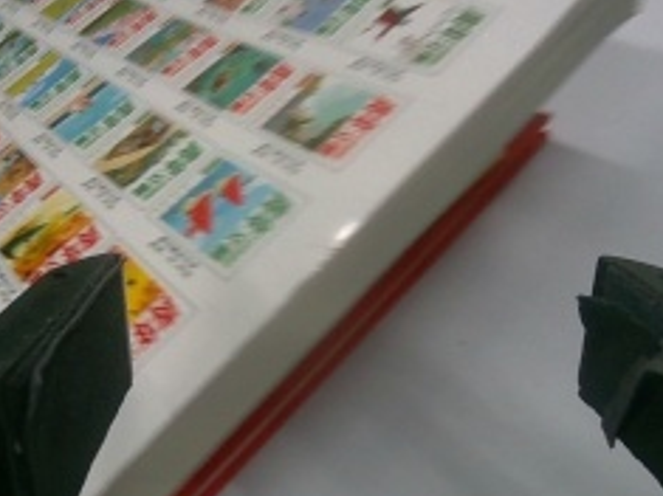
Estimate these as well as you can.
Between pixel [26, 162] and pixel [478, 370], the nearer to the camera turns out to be pixel [478, 370].
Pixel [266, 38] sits 20.2cm from the camera.
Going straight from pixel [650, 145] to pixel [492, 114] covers 6.7cm.
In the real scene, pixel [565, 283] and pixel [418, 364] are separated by 4.8cm, point to point.
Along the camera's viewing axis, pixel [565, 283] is 17.7cm out.
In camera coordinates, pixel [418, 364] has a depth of 17.3cm.
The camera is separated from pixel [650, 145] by 19.9cm.
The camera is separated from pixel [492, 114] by 16.5cm.
